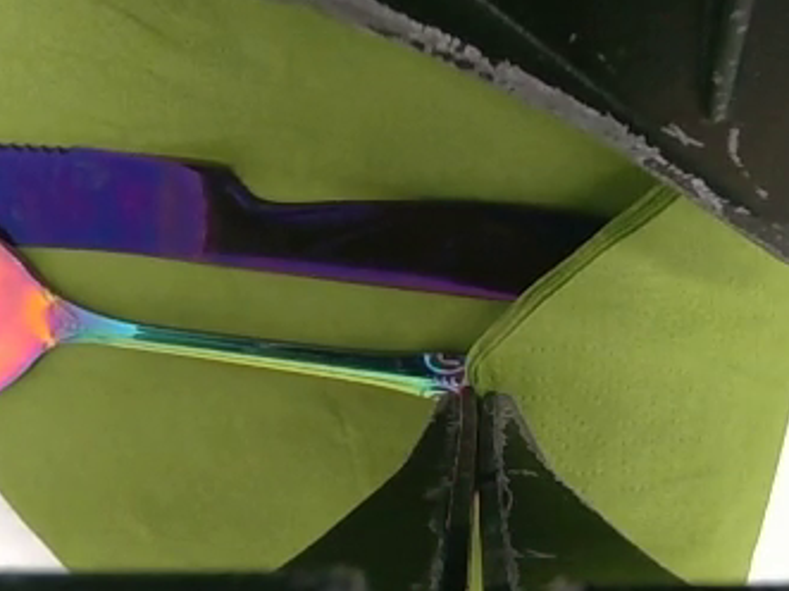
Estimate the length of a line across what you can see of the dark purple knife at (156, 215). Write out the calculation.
True span ≈ 1.8 cm
Endpoints: (152, 255), (163, 158)
Apparent span = √((163 − 152)² + (255 − 158)²) = 98 px
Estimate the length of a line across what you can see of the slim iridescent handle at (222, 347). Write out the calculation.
True span ≈ 7.9 cm
Endpoints: (68, 328), (465, 379)
Apparent span = √((465 − 68)² + (379 − 328)²) = 400 px
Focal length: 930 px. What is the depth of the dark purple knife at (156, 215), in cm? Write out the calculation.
Depth = focal length × true span / apparent span = 930 × 1.8 / 98 = 17.1 cm
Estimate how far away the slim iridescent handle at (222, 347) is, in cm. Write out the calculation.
Depth = focal length × true span / apparent span = 930 × 7.9 / 400 = 18.4 cm
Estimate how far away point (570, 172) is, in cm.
16.6
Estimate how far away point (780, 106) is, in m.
0.101
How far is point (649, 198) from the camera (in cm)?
16.2
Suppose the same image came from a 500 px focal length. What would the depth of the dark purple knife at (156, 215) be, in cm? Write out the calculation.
Depth = focal length × true span / apparent span = 500 × 1.8 / 98 = 9.2 cm
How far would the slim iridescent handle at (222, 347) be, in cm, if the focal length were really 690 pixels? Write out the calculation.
Depth = focal length × true span / apparent span = 690 × 7.9 / 400 = 13.6 cm
